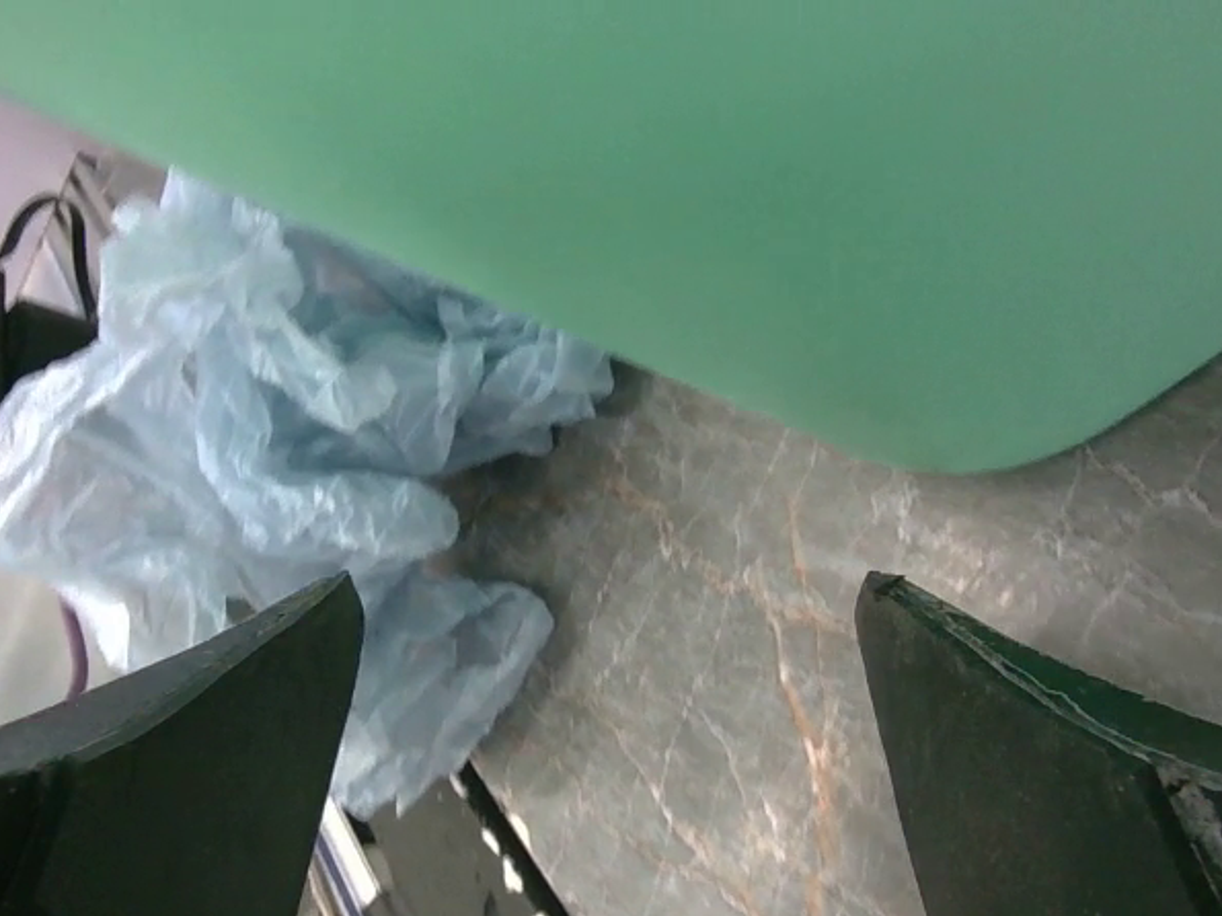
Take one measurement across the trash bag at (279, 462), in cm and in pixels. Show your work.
True size ≈ 13.0 cm
Edge pixels: (89, 348), (551, 626)
Size in pixels = sqrt((551 - 89)^2 + (626 - 348)^2) = 539 px
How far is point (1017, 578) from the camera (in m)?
0.17
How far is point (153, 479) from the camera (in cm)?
19.4
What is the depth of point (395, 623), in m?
0.22
